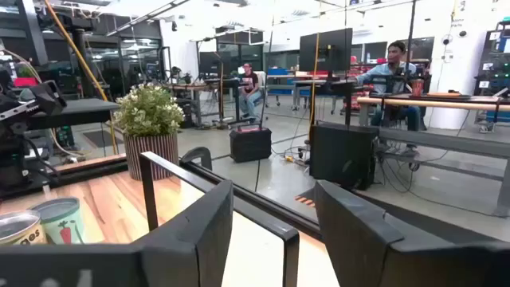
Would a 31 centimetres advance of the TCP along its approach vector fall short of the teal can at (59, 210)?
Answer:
Nope
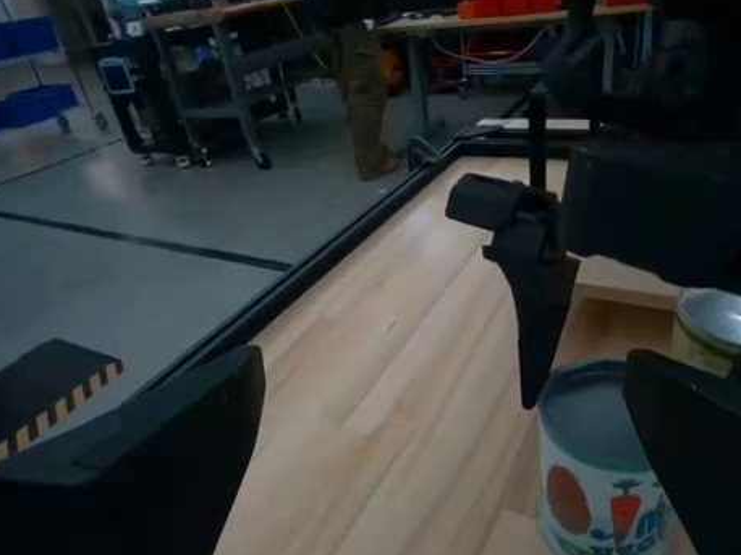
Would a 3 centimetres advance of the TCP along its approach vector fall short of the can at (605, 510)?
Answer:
Yep
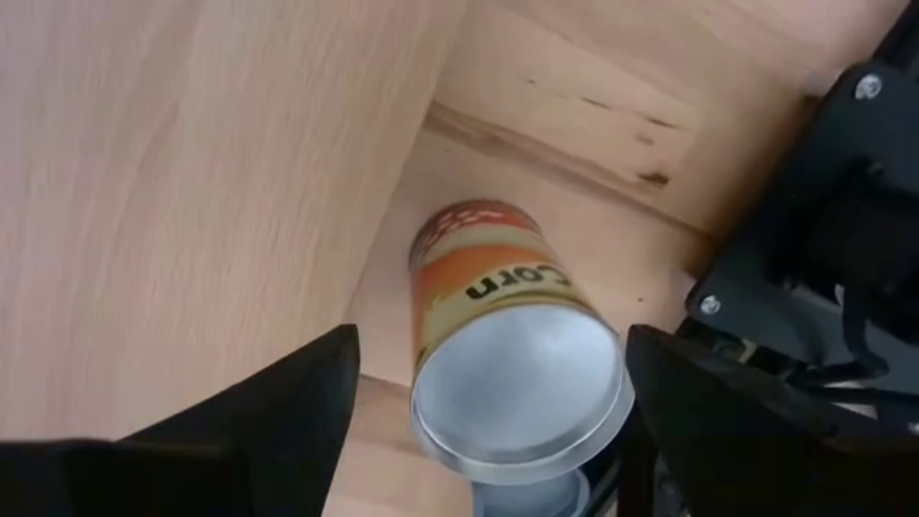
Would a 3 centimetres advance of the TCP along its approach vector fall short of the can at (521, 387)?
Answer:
Nope
